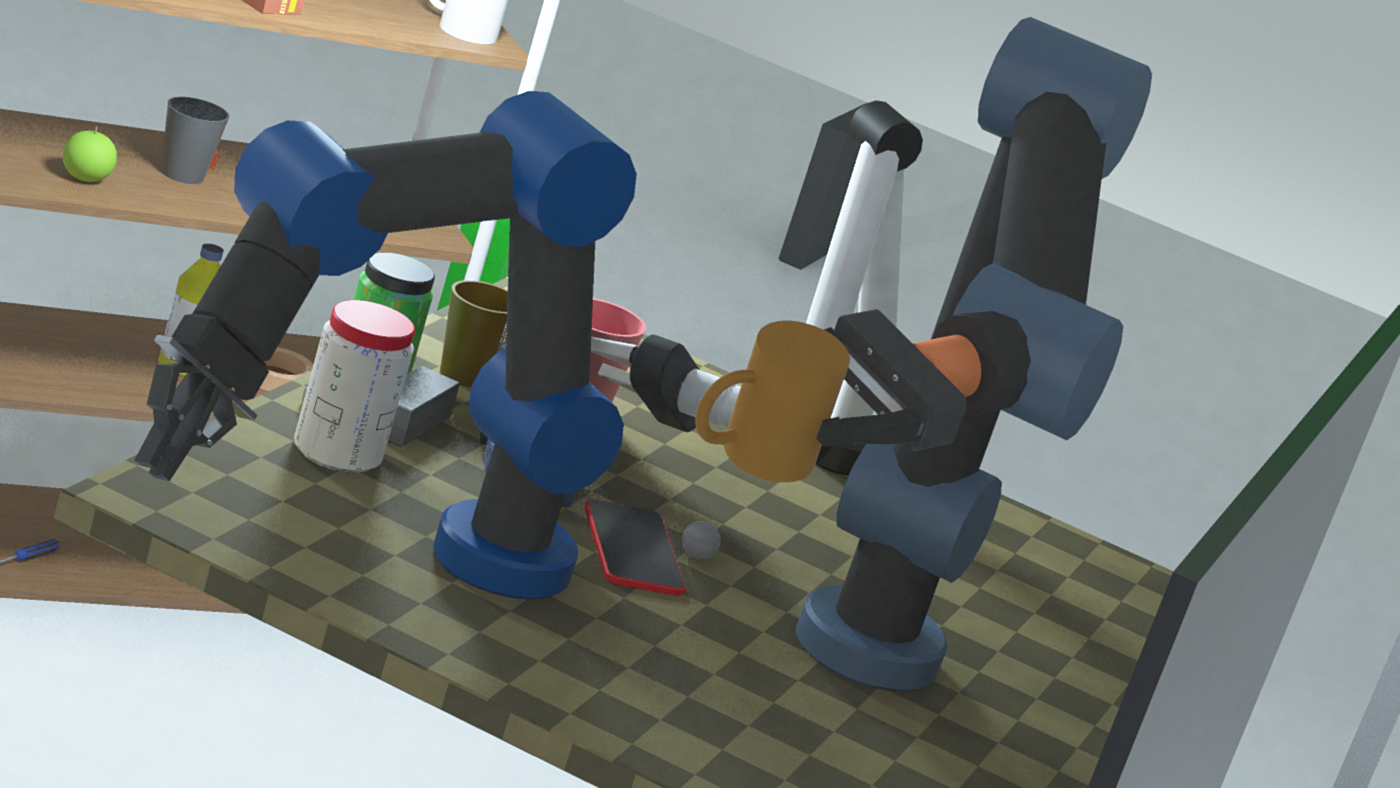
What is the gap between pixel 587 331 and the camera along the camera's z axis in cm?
265.4

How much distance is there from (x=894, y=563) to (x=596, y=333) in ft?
1.52

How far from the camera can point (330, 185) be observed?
99.96 inches

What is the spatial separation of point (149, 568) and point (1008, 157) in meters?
2.02

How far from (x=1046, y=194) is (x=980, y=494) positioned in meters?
0.33

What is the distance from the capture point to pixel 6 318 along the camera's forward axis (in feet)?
13.88

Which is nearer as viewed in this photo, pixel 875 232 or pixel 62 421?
pixel 875 232

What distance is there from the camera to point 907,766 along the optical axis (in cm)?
265.0

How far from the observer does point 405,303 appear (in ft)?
9.90

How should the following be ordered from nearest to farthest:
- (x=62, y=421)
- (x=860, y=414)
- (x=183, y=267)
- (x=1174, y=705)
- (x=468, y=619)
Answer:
1. (x=1174, y=705)
2. (x=468, y=619)
3. (x=860, y=414)
4. (x=62, y=421)
5. (x=183, y=267)

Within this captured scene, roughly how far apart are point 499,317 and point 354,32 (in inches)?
39.01

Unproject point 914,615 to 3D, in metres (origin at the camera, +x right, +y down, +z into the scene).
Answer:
(0.192, 0.198, 2.778)

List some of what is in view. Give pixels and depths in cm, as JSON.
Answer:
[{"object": "ball", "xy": [701, 540], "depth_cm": 288.3}, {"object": "cup", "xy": [472, 329], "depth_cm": 308.4}]

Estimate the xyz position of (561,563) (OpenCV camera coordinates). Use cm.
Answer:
(-12.2, 14.9, 273.2)

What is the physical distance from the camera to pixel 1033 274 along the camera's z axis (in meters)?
2.45

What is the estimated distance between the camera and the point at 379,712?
4159 millimetres

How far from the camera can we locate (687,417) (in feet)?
9.88

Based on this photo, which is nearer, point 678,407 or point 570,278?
point 570,278
